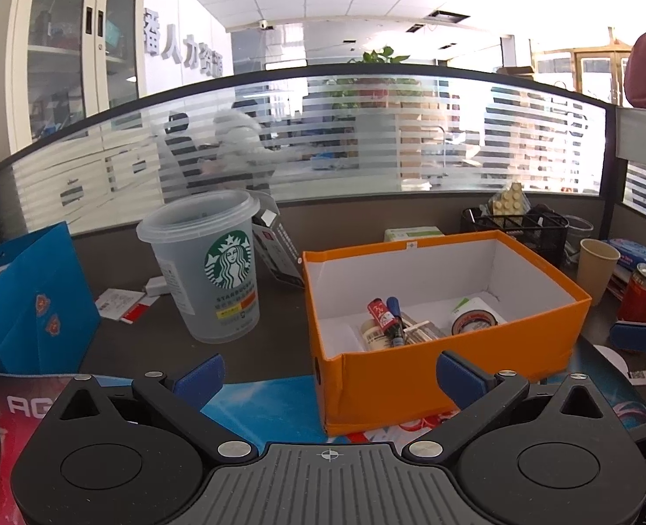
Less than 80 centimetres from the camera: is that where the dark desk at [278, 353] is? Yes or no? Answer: Yes.
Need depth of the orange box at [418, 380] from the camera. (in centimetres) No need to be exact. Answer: ~25 centimetres.
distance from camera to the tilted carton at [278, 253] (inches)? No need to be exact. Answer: ~19 inches.
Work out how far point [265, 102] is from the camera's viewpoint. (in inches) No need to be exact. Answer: ~18 inches.
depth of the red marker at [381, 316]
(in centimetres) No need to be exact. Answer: ~36 centimetres.
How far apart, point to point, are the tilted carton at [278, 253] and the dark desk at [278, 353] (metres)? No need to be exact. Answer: ~0.15 metres.
